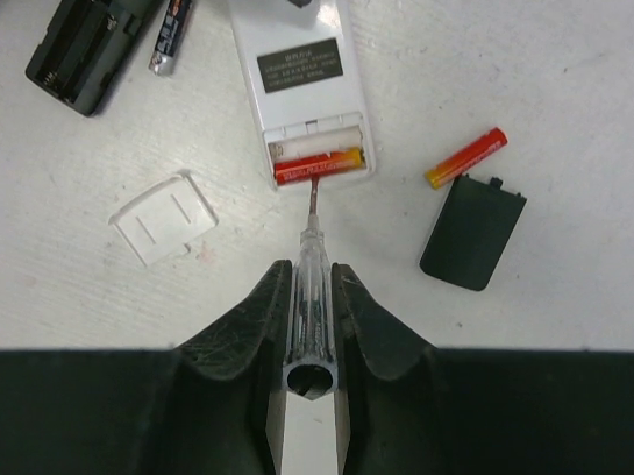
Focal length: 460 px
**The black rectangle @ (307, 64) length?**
close to 36 mm

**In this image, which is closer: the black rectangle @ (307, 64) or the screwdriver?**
The screwdriver.

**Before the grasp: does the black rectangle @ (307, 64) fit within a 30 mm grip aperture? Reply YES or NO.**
YES.

